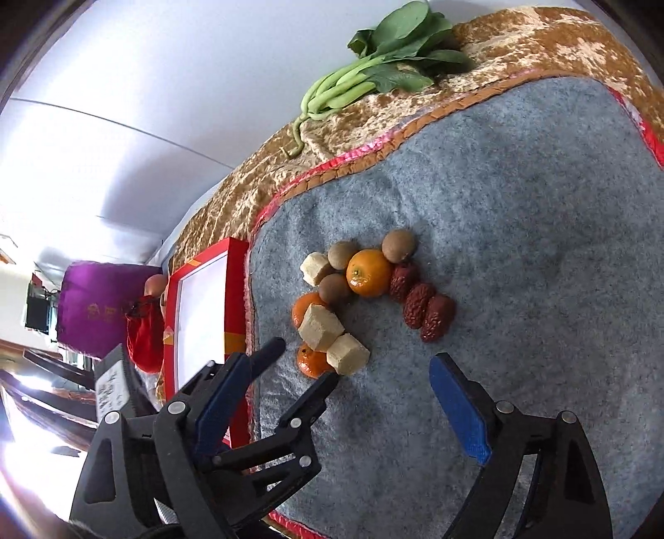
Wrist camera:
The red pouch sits 427 mm from the camera.
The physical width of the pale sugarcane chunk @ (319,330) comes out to 28 mm.
